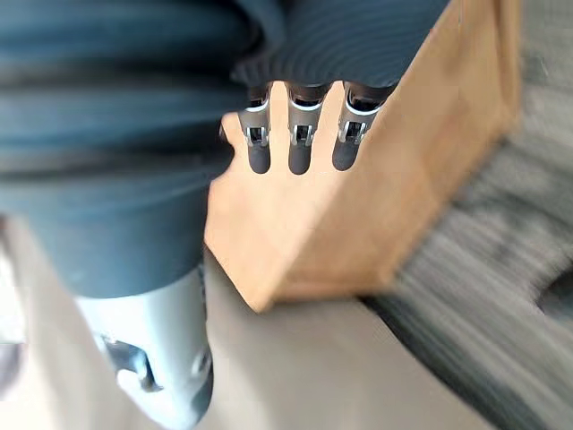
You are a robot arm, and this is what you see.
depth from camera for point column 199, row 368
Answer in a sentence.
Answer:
The camera is 8.1 cm from point column 199, row 368.
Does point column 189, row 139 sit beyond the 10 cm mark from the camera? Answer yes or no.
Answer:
No
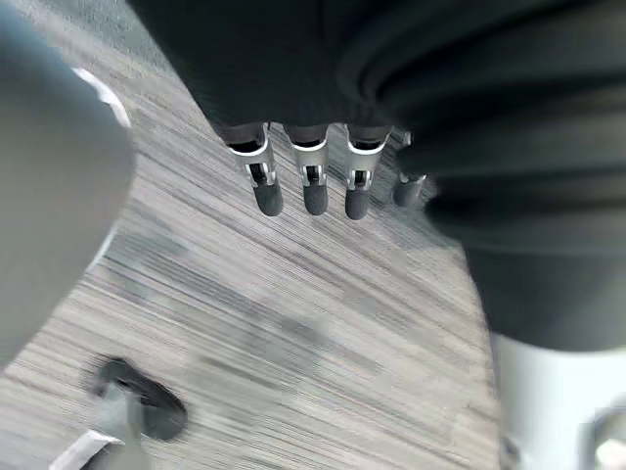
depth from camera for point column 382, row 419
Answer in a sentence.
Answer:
The camera is 70.4 cm from point column 382, row 419.
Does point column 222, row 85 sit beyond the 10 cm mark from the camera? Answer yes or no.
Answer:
No
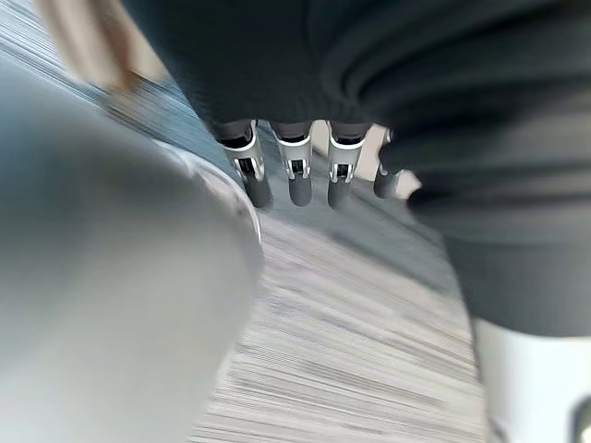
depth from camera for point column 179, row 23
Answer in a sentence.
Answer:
The camera is 6.4 cm from point column 179, row 23.
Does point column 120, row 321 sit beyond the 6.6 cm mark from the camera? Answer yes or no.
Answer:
Yes
